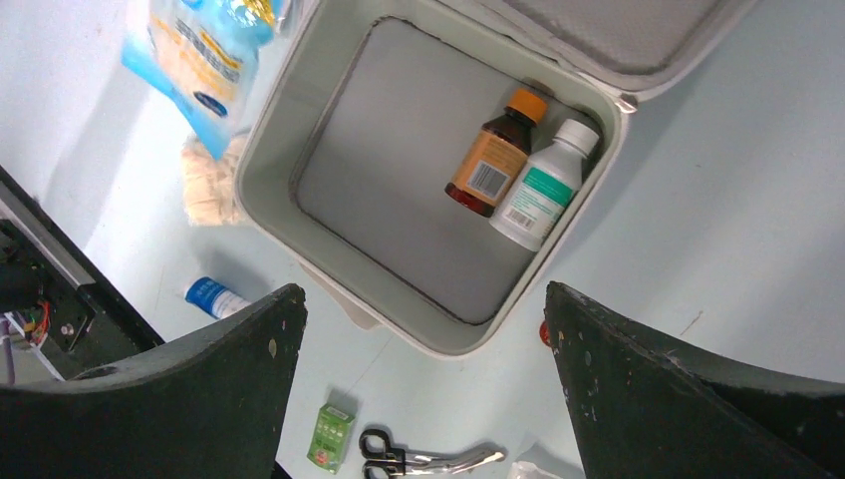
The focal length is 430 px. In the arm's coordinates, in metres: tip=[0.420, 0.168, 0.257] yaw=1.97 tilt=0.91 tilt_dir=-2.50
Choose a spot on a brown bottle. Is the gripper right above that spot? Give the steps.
Brown bottle: at (494, 162)
Spot straight below the gripper: (503, 257)
Gap right in the image ≈ -0.001 m
Gap up in the image ≈ 0.075 m
Image right, in the arm's axes = (cos(yaw), sin(yaw)) = (cos(1.97), sin(1.97)) = (-0.389, 0.921)
Image up, in the arm's axes = (-sin(yaw), cos(yaw)) = (-0.921, -0.389)
Move = gap right * image right + gap up * image up = -0.001 * (-0.389, 0.921) + 0.075 * (-0.921, -0.389) = (-0.069, -0.030) m
Target = tip + move = (0.420, 0.168) + (-0.069, -0.030) = (0.351, 0.138) m
Length of the move = sqrt((-0.069)^2 + (-0.030)^2) = 0.075 m
Lined up (within 0.02 m)? 0.075 >= 0.02, so no
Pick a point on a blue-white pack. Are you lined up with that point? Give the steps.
Blue-white pack: at (194, 39)
Spot straight below the gripper: (503, 257)
Gap right in the image ≈ -0.155 m
Gap up in the image ≈ 0.130 m
Image right, in the arm's axes = (cos(yaw), sin(yaw)) = (cos(1.97), sin(1.97)) = (-0.389, 0.921)
Image up, in the arm's axes = (-sin(yaw), cos(yaw)) = (-0.921, -0.389)
Move = gap right * image right + gap up * image up = -0.155 * (-0.389, 0.921) + 0.130 * (-0.921, -0.389) = (-0.059, -0.193) m
Target = tip + move = (0.420, 0.168) + (-0.059, -0.193) = (0.361, -0.025) m
Length of the move = sqrt((-0.059)^2 + (-0.193)^2) = 0.202 m
Lined up (within 0.02 m)? 0.202 >= 0.02, so no
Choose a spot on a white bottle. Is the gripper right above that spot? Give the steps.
White bottle: at (547, 185)
Spot straight below the gripper: (503, 257)
Gap right in the image ≈ 0.038 m
Gap up in the image ≈ 0.057 m
Image right, in the arm's axes = (cos(yaw), sin(yaw)) = (cos(1.97), sin(1.97)) = (-0.389, 0.921)
Image up, in the arm's axes = (-sin(yaw), cos(yaw)) = (-0.921, -0.389)
Move = gap right * image right + gap up * image up = 0.038 * (-0.389, 0.921) + 0.057 * (-0.921, -0.389) = (-0.067, 0.013) m
Target = tip + move = (0.420, 0.168) + (-0.067, 0.013) = (0.353, 0.181) m
Length of the move = sqrt((-0.067)^2 + 0.013^2) = 0.068 m
Lined up (within 0.02 m)? 0.068 >= 0.02, so no
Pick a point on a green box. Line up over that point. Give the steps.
Green box: at (333, 428)
Spot straight below the gripper: (503, 257)
Gap right in the image ≈ -0.165 m
Gap up in the image ≈ -0.172 m
Image right, in the arm's axes = (cos(yaw), sin(yaw)) = (cos(1.97), sin(1.97)) = (-0.389, 0.921)
Image up, in the arm's axes = (-sin(yaw), cos(yaw)) = (-0.921, -0.389)
Move = gap right * image right + gap up * image up = -0.165 * (-0.389, 0.921) + (-0.172) * (-0.921, -0.389) = (0.223, -0.085) m
Target = tip + move = (0.420, 0.168) + (0.223, -0.085) = (0.643, 0.083) m
Length of the move = sqrt(0.223^2 + (-0.085)^2) = 0.239 m
Lined up before moving (within 0.02 m)? 0.239 >= 0.02, so no
